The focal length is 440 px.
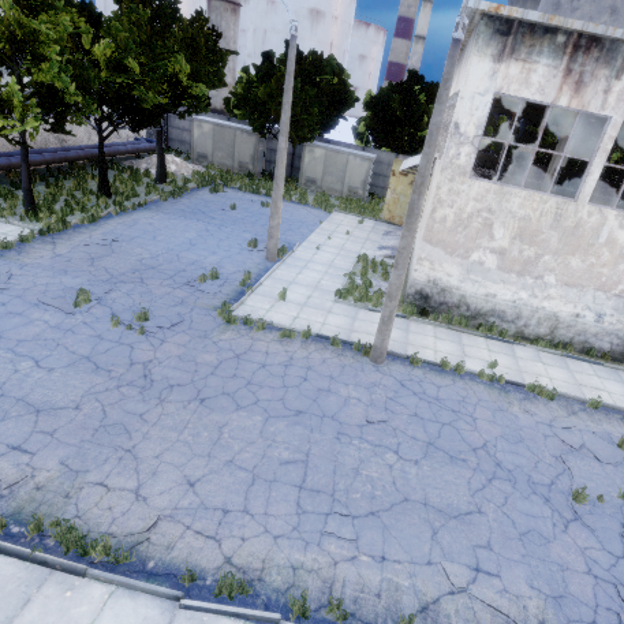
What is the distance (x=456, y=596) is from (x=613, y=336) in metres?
13.2

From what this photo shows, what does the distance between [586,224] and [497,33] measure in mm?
6720

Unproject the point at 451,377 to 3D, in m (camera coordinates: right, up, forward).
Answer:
(4.41, -2.08, 13.28)

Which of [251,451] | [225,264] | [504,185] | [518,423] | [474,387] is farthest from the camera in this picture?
[225,264]

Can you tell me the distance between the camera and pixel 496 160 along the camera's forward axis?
30.7 metres

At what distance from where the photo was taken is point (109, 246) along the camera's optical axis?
61.7 feet

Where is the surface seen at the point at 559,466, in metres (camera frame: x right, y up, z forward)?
(6.21, -3.87, 10.17)

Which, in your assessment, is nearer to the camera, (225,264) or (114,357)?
(114,357)

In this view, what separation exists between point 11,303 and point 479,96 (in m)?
15.5

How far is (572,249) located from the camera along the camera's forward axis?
1486 cm

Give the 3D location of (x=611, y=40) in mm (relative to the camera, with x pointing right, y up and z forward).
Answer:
(8784, 7935, 12484)

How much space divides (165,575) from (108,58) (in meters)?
20.9

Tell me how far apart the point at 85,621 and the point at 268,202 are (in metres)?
25.2

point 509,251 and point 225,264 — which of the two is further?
point 225,264

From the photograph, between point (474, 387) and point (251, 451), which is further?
point (474, 387)

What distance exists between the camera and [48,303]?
13.6 metres

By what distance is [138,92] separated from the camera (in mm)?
21338

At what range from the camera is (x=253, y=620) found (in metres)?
6.36

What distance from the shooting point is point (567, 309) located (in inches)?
618

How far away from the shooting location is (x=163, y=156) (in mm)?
29020

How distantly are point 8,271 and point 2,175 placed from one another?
13.3m

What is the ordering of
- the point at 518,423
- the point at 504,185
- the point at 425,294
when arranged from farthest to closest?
the point at 425,294, the point at 504,185, the point at 518,423

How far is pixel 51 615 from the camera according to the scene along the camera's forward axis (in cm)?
623
